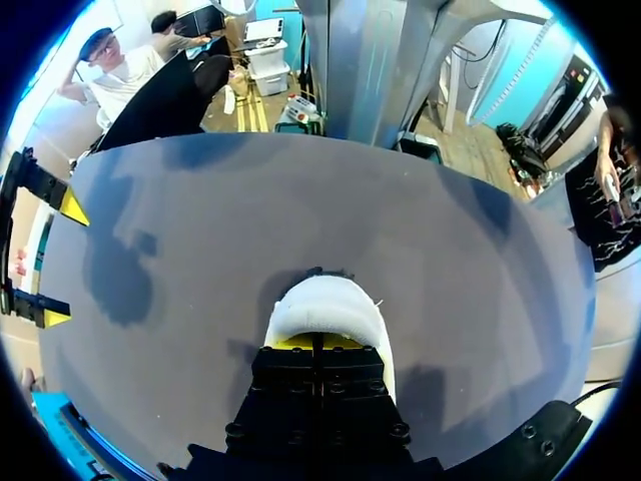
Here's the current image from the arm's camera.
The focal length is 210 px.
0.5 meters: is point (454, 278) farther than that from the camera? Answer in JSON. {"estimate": false}
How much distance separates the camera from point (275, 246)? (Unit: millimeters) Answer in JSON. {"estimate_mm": 206}
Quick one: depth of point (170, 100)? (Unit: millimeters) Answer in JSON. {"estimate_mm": 439}
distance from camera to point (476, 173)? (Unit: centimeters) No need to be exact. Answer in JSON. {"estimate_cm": 118}
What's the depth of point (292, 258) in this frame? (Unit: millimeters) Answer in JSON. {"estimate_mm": 203}
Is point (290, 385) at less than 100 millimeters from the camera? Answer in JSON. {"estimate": true}
